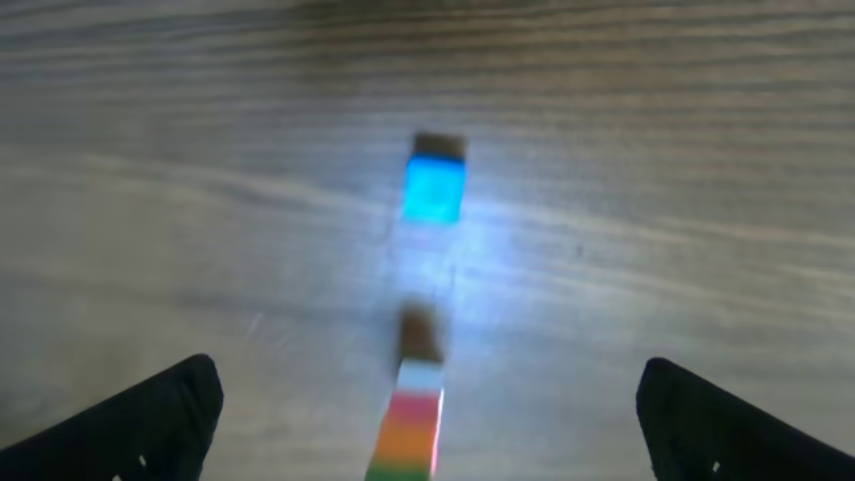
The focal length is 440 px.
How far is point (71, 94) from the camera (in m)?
0.23
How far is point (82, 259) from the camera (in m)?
0.26
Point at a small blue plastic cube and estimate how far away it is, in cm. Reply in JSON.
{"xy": [434, 173], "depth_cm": 20.5}
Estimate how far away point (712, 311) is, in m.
0.25
